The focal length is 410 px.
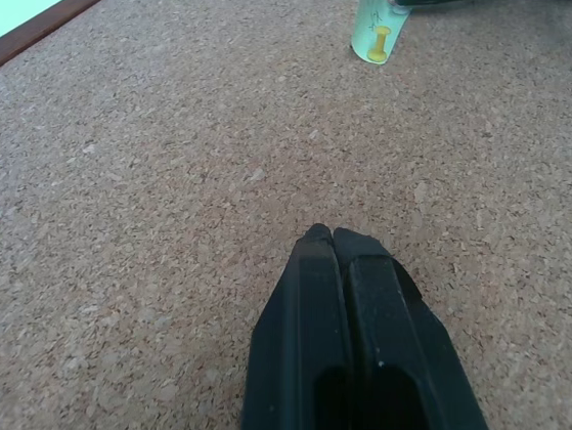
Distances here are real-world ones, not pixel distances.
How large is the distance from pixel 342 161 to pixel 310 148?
0.012m

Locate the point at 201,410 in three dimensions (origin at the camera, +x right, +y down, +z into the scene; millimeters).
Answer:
(-18, 41, 86)

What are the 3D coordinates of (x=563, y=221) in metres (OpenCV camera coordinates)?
(0.077, 0.002, 0.107)

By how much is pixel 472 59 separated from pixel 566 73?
35 millimetres

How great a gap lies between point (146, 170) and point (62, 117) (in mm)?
51

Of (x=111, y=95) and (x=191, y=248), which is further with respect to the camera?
(x=111, y=95)

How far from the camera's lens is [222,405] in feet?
0.282

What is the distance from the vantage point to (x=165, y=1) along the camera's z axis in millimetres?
213

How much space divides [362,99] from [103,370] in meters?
0.118

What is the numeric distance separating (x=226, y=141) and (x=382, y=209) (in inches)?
2.30

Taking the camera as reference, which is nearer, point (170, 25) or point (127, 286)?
point (127, 286)

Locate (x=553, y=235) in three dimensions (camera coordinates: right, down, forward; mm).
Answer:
(72, 6, 105)

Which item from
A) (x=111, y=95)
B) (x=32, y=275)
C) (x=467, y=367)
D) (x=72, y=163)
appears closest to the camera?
(x=467, y=367)

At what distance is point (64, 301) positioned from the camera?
105mm

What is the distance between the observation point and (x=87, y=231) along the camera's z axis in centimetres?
11.8

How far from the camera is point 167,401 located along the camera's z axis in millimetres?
87

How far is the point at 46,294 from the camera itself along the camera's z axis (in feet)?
0.349

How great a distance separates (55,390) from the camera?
9.1 centimetres

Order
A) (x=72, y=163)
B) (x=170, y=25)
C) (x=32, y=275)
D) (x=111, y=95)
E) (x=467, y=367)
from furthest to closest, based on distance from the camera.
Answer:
(x=170, y=25) > (x=111, y=95) > (x=72, y=163) > (x=32, y=275) > (x=467, y=367)

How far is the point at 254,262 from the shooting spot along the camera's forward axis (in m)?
0.107

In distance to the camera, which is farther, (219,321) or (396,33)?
(396,33)

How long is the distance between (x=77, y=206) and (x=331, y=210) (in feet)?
0.256

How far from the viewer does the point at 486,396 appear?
0.271 feet
